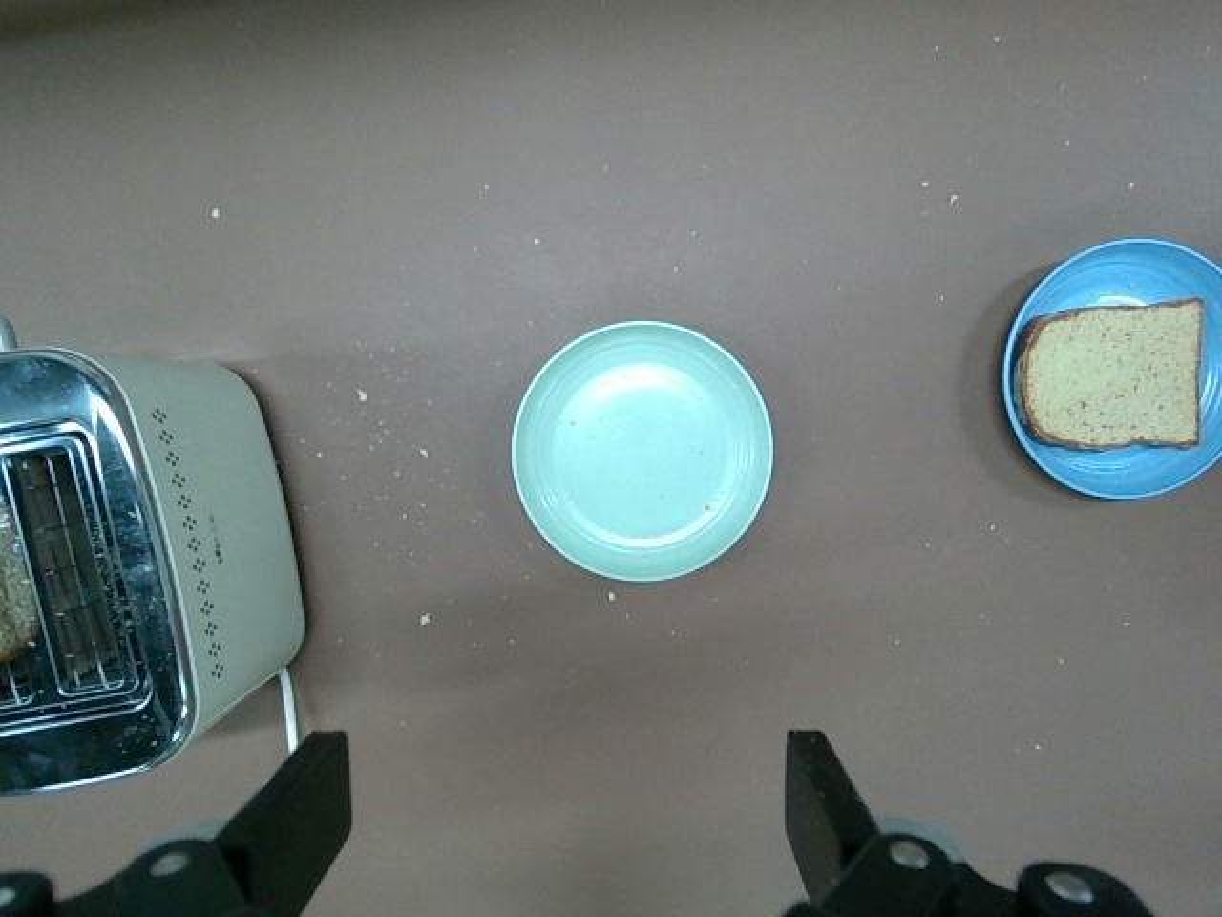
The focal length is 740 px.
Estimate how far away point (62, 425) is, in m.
0.40
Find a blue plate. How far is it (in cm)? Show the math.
Location: (1131, 272)
Edges: (1112, 243), (1112, 497)
Size in pixels = 497 − 243 = 254 px
Physical size ≈ 19.6 cm
Depth = focal length × physical size ÷ size in pixels = 740 × 19.6 ÷ 254 = 57.1 cm
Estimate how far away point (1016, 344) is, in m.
0.58
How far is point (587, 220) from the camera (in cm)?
57.1
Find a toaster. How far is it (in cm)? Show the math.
Location: (149, 564)
Edges: (152, 360), (152, 765)
Size in pixels = 765 − 360 = 405 px
Physical size ≈ 24.1 cm
Depth = focal length × physical size ÷ size in pixels = 740 × 24.1 ÷ 405 = 44.0 cm
